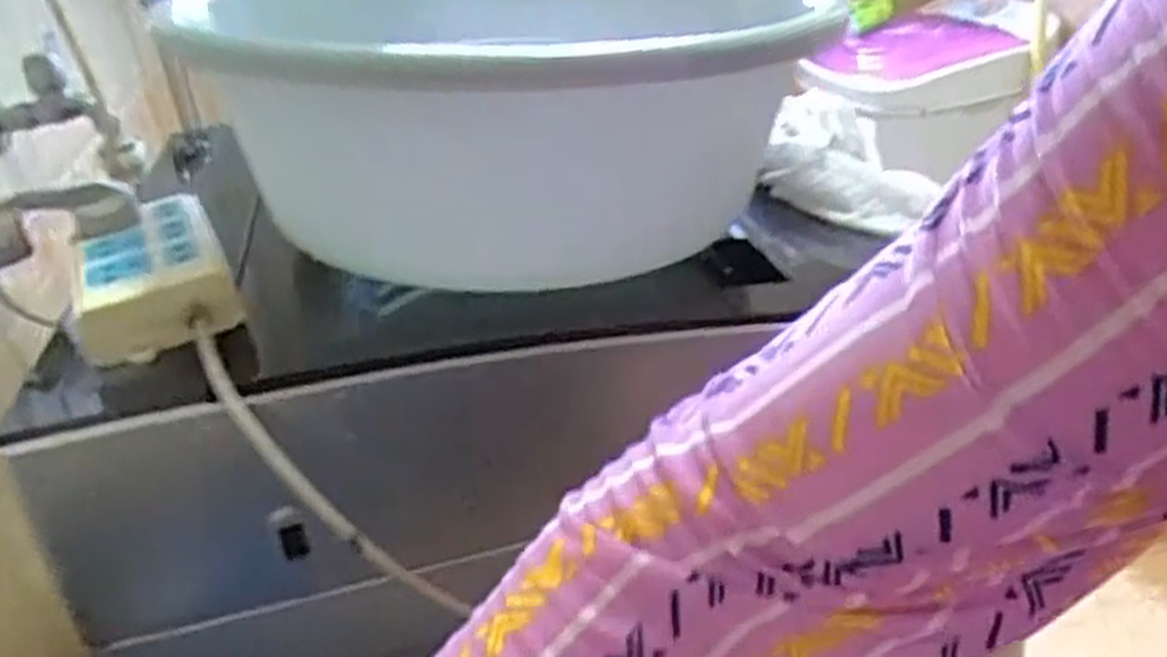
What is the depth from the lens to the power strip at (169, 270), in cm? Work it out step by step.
Edge pixels: (70, 328), (231, 269)
Real size across the line of sight ~ 9.5 cm
Apparent size = sqrt((231 - 70)**2 + (328 - 269)**2) = 171 px
Focal length ~ 960 px
Depth = focal length * real size / apparent size = 960 * 9.5 / 171 = 53.3 cm
